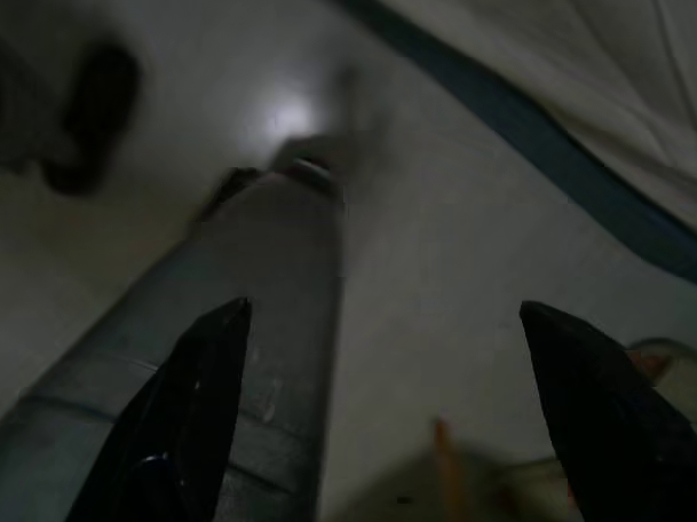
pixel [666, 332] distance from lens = 78.3 cm
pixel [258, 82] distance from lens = 56.9 cm
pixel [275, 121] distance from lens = 58.8 cm
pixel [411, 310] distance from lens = 70.1 cm
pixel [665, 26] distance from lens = 22.7 cm
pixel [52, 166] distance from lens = 58.3 cm
